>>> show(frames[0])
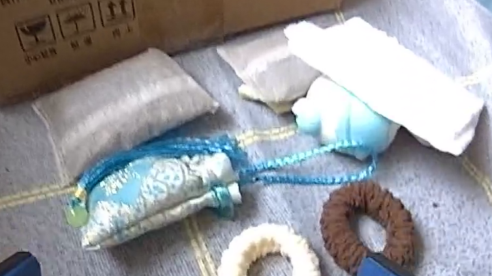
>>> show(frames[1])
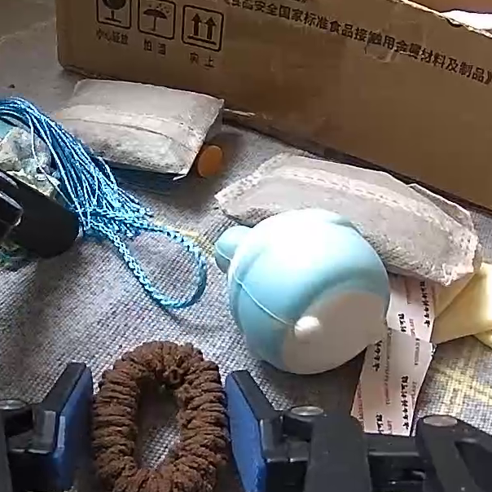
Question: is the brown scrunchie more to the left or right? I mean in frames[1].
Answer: Left

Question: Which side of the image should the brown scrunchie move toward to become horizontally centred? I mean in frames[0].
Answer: Left

